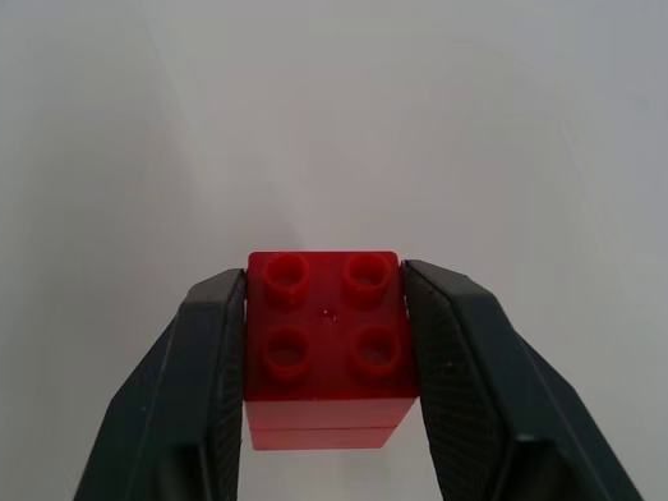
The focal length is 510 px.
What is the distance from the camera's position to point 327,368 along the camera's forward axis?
0.09 m

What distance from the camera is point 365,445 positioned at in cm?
9.2

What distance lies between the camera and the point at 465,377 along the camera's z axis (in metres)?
0.07

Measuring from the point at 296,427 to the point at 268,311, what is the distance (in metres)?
0.03

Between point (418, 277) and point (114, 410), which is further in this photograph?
point (418, 277)

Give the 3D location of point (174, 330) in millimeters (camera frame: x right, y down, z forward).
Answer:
(-22, 11, 69)

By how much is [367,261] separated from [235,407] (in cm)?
3.6

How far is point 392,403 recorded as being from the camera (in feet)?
0.29

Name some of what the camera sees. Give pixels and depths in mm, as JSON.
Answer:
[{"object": "red cube", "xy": [330, 345], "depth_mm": 88}]

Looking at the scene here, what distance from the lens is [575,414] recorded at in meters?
0.06

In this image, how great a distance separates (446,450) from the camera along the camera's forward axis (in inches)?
2.93

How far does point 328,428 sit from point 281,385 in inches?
0.88

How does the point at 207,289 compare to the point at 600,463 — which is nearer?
the point at 600,463

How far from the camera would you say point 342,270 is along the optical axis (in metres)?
0.09

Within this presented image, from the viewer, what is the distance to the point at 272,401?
0.276 feet

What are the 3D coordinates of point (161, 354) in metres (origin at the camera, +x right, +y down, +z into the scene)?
(-0.023, 0.014, 0.066)

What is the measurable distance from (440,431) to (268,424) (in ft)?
0.12

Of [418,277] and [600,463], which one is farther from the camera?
[418,277]
